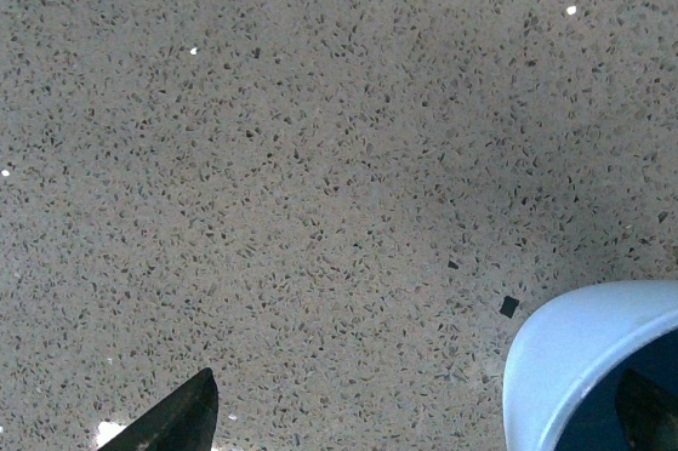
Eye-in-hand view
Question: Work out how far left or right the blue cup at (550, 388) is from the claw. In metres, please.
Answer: right: 0.025

